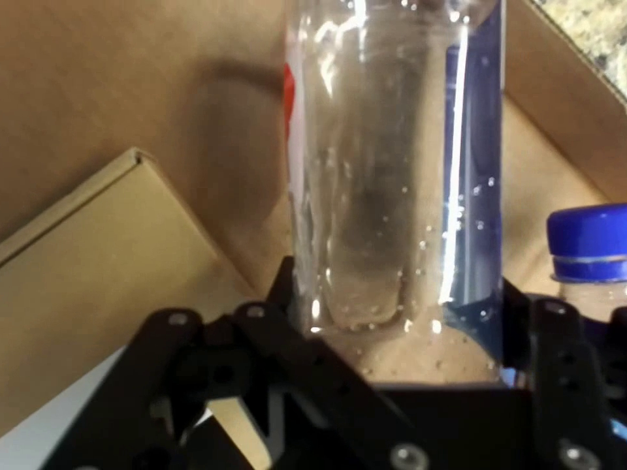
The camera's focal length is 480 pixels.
Is the spot at pixel (594,42) further back in the scene than the blue cap seen at (603,241)? Answer in JSON. -> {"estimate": true}
How much depth separates the spot at pixel (302,408) from the spot at pixel (179,288) in millimeters? Answer in JSON. -> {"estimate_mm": 73}
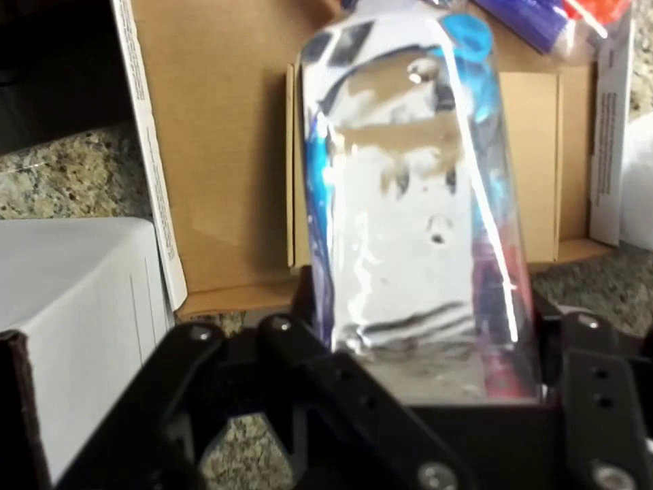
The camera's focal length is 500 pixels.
Is the spot at pixel (398,69) further back in the scene than the flat tan carton seen at (535,171)? Answer in JSON. -> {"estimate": false}
How much depth separates the spot at pixel (282,25) from the spot at pixel (256,418) in millimeters? Answer in JSON. -> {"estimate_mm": 78}
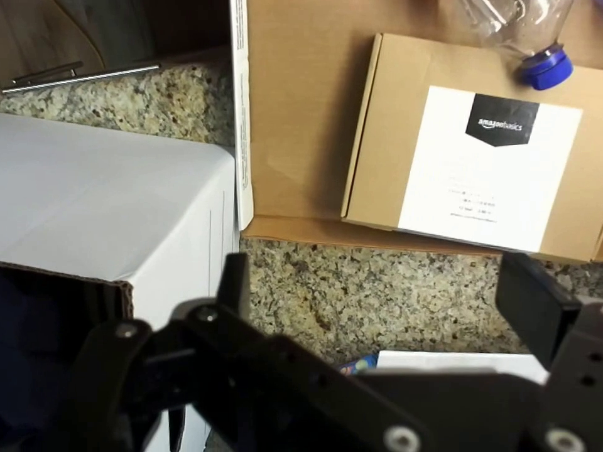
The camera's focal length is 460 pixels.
Is the shallow cardboard tray seen at (297,126) further back in the scene than the blue cap seen at (547,69)? Answer in JSON. -> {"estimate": true}
How much depth separates the spot at pixel (127,280) from the spot at pixel (292,80) in millimeters? Answer in JSON. -> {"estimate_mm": 186}
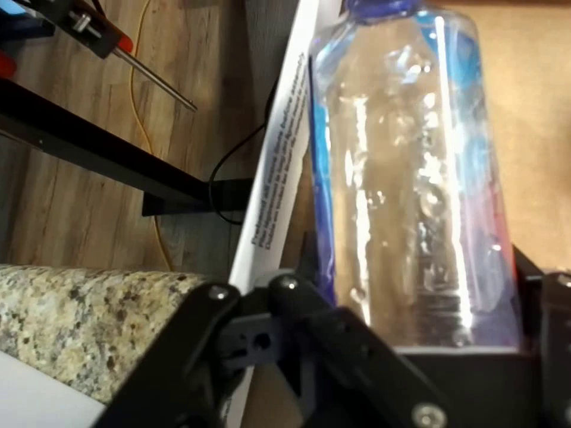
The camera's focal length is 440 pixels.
Is the spot at pixel (496,109) further back in the scene than the spot at pixel (225,235)? Answer in JSON. -> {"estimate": false}
How much depth separates the spot at pixel (535,116) from the spot at pixel (190,89) in millimeters? Answer in JSON. -> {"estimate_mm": 1070}
